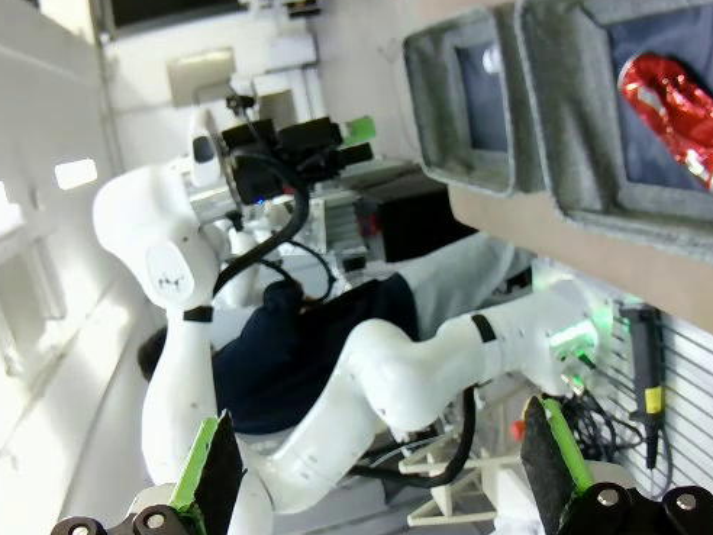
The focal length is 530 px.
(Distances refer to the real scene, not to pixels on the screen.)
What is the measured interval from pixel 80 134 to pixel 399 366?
183.29 inches

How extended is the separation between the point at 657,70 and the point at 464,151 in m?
0.47

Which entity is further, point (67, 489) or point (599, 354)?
point (67, 489)

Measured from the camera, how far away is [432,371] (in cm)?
74.9

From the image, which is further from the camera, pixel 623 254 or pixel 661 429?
pixel 661 429

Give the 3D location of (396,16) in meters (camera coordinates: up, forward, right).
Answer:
(1.631, 3.207, 0.261)

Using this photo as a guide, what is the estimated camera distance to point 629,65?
1.211 feet

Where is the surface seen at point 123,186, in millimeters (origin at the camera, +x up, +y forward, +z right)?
(96, 580, -272)

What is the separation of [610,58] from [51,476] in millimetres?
2880

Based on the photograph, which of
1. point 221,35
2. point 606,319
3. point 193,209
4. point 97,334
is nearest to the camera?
point 193,209

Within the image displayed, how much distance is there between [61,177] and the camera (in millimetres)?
3713

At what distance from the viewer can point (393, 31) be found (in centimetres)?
334.3

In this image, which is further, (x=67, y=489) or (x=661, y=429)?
(x=67, y=489)

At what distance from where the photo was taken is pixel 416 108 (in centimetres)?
79.8

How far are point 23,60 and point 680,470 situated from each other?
172.77 inches

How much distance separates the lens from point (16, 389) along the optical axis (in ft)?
7.40

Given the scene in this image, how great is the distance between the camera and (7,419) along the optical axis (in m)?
2.08

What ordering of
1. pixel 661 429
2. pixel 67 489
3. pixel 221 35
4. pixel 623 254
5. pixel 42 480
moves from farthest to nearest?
pixel 221 35 > pixel 67 489 > pixel 42 480 > pixel 661 429 > pixel 623 254

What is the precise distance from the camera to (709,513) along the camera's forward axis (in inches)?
3.19

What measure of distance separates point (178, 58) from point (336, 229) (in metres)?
4.47

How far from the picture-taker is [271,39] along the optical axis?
5731 millimetres

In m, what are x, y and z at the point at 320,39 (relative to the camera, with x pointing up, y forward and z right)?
(2.463, 5.416, -0.378)

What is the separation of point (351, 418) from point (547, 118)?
50.2 centimetres
